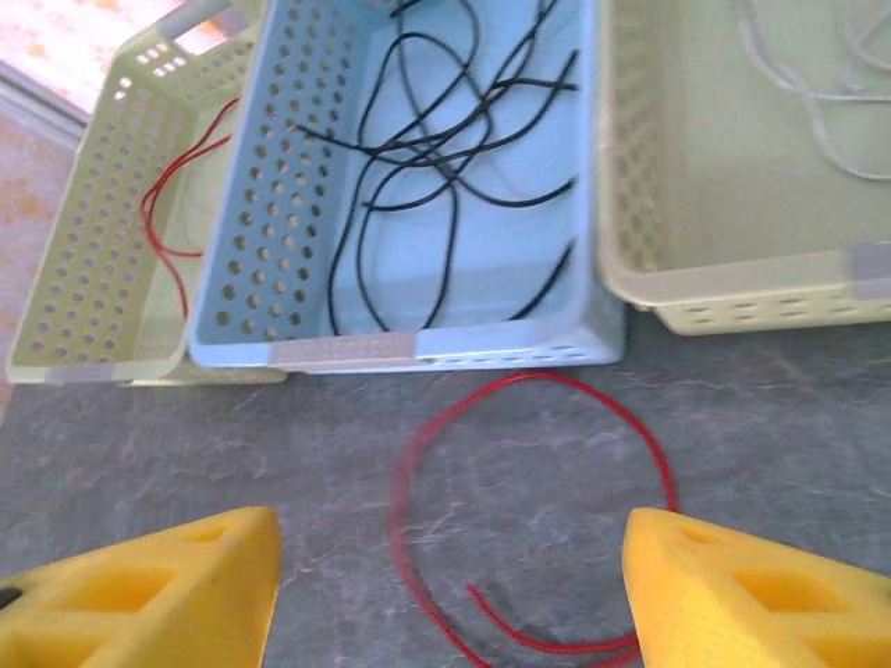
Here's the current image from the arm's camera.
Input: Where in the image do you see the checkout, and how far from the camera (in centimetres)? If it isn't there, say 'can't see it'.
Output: can't see it
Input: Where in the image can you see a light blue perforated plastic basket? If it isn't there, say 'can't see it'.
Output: 277,209
